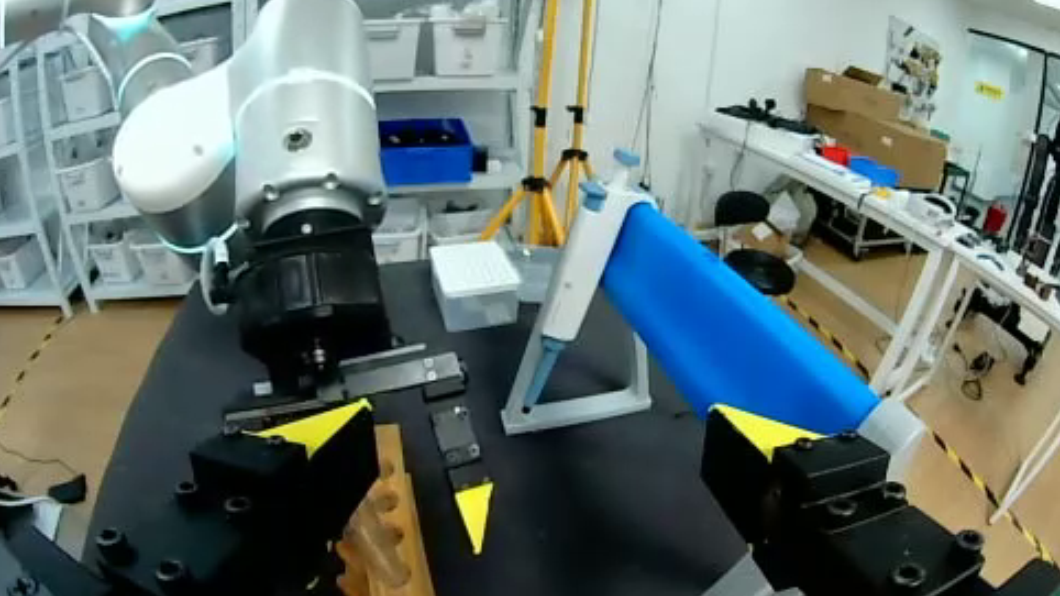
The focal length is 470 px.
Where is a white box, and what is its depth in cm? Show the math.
Position in the image: (473, 273)
Edges: (434, 291), (517, 279)
Size in the image = sqrt((517 - 434)**2 + (291 - 279)**2) = 84 px
Real size ~ 11.0 cm
Distance = focal length * real size / size in the image = 470 * 11.0 / 84 = 61.5 cm
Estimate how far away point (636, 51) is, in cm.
239.4
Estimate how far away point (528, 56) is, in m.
2.095
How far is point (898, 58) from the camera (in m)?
2.957
